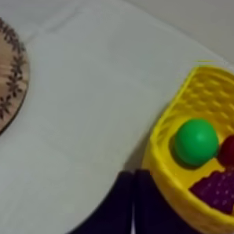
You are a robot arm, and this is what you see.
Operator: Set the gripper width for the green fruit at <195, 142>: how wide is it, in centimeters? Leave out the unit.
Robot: 6.3
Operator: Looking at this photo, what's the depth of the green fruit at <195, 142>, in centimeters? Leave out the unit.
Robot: 41.3
